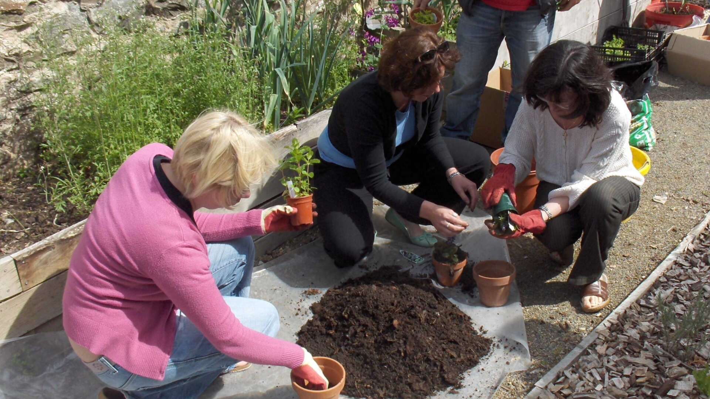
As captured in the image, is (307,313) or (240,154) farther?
(307,313)

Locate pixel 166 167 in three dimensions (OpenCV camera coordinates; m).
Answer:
(-0.59, -0.10, 1.84)

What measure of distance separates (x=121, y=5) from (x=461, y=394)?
250cm

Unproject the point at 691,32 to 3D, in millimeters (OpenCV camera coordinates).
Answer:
(3159, -1566, 5473)

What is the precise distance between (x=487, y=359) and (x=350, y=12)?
2.75m

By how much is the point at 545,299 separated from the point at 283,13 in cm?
207

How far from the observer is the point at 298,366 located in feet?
6.17

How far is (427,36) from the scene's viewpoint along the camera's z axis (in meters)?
2.50

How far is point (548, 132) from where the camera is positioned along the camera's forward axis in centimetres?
281

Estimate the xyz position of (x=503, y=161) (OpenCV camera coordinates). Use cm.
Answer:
(73, -19, 289)

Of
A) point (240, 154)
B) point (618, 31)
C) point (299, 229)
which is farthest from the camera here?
point (618, 31)

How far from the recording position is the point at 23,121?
273 cm

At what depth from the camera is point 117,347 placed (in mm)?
1832

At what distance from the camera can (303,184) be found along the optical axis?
2674 millimetres

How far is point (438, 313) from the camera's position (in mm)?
2561

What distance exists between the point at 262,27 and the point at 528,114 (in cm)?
157

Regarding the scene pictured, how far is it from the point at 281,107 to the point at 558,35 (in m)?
2.86

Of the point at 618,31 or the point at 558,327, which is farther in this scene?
the point at 618,31

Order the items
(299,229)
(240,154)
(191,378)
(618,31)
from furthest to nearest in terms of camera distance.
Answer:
(618,31) > (299,229) > (191,378) > (240,154)

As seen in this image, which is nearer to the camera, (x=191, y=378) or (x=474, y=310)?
(x=191, y=378)

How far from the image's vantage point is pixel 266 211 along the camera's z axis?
2.38 m

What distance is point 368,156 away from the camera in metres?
2.65

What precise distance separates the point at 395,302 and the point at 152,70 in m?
1.60
